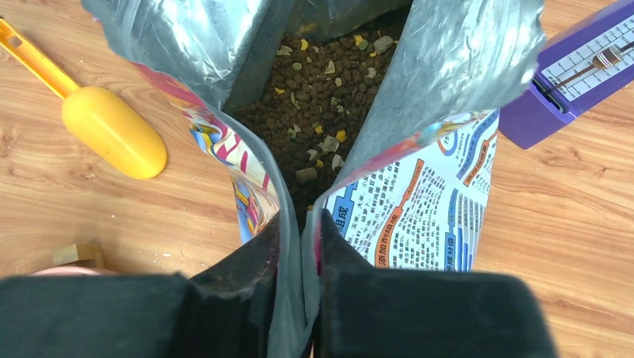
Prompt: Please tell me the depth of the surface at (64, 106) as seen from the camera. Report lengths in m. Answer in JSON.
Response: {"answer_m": 0.326}

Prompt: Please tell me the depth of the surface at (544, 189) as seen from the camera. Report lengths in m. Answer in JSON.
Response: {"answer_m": 0.404}

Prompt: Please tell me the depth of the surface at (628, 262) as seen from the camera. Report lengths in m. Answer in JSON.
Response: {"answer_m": 0.397}

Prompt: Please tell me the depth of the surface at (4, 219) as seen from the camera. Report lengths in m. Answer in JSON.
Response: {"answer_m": 0.333}

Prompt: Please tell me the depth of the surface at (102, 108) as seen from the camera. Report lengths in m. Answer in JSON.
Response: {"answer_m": 0.329}

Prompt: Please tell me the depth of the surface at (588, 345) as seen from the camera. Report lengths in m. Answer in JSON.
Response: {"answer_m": 0.373}

